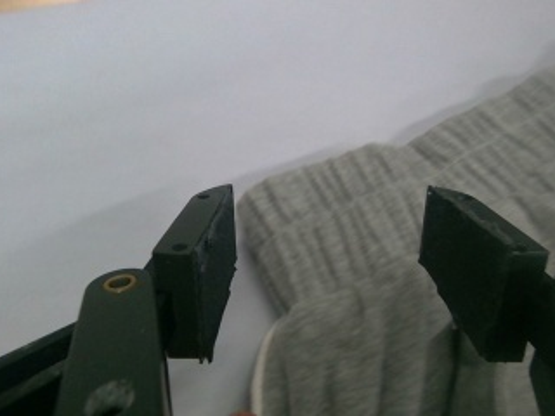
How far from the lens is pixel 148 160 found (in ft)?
0.46

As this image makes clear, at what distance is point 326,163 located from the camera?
136mm

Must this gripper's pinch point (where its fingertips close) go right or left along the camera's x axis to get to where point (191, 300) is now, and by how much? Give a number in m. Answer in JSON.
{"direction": "left", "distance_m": 0.030}

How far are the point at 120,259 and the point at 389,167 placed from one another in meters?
0.10

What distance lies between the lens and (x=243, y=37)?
18.0 centimetres

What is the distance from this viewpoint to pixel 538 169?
159 mm

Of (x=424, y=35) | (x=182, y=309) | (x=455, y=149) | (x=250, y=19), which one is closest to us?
(x=182, y=309)

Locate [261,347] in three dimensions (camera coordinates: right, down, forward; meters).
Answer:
(-0.004, 0.039, 0.104)

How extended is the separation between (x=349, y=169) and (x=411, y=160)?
0.03 meters

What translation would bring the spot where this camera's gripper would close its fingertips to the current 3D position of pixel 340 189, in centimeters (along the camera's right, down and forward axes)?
(0.8, -0.8, 1.8)

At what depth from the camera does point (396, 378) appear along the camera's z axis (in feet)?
0.30

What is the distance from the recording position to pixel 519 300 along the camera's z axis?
0.220 feet

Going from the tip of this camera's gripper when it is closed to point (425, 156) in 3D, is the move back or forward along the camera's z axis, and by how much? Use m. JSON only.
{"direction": "forward", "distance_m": 0.041}

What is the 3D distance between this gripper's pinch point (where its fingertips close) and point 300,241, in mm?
11

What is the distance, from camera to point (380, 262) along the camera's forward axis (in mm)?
108

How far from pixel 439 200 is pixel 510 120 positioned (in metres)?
0.11

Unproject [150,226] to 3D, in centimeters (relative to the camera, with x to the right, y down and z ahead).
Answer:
(-4.2, 0.6, 12.7)

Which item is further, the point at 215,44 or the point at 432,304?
the point at 215,44

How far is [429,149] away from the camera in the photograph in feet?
0.51

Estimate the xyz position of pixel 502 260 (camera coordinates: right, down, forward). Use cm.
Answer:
(4.1, 1.0, 6.7)

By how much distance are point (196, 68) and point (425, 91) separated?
0.12m

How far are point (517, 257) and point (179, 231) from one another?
0.06m

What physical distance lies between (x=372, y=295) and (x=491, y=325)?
0.03 metres

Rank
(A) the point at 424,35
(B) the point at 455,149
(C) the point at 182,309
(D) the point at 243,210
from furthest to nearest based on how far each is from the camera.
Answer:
(A) the point at 424,35 → (B) the point at 455,149 → (D) the point at 243,210 → (C) the point at 182,309

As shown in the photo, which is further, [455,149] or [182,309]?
[455,149]

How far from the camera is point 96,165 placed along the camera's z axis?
0.13 m
